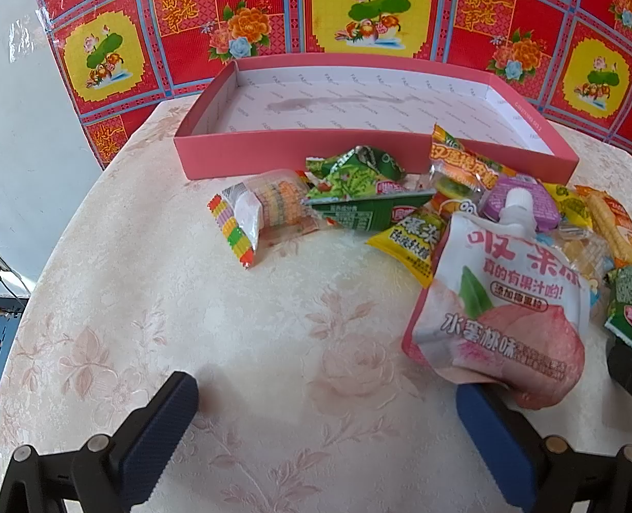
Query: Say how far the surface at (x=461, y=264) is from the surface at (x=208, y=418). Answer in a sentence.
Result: The estimated distance from the surface at (x=208, y=418) to the surface at (x=461, y=264) is 10.8 cm.
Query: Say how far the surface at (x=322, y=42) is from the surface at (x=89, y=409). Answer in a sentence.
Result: The estimated distance from the surface at (x=89, y=409) to the surface at (x=322, y=42) is 33.9 cm.
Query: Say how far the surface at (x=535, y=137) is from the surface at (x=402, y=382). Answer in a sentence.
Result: The estimated distance from the surface at (x=402, y=382) to the surface at (x=535, y=137) is 24.3 cm.
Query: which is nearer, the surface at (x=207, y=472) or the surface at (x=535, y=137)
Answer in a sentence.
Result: In the depth comparison of the surface at (x=207, y=472) and the surface at (x=535, y=137), the closer one is the surface at (x=207, y=472).
